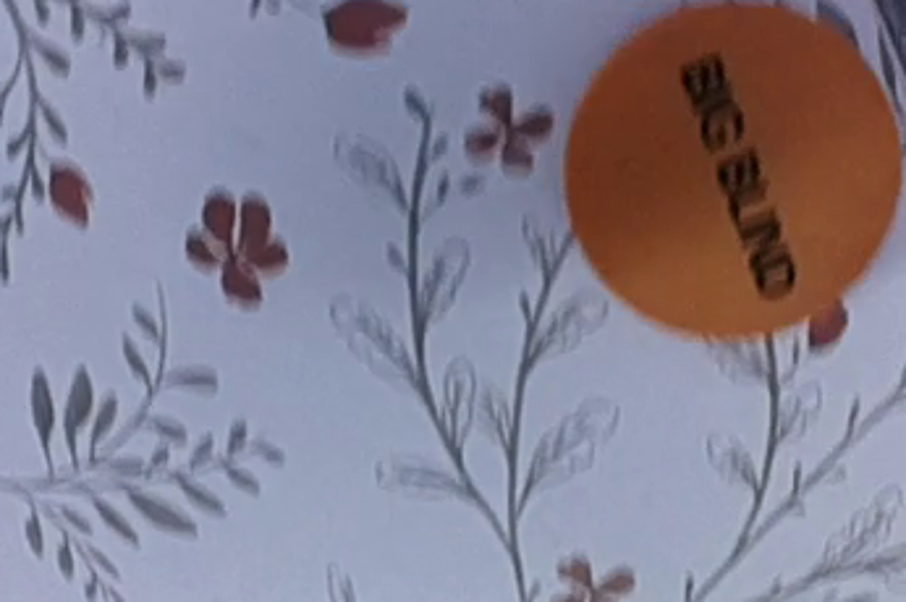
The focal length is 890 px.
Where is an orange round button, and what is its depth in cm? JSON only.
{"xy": [737, 145], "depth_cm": 12.4}
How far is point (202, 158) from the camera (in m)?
0.13
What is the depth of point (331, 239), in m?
0.13
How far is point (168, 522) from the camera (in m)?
0.14
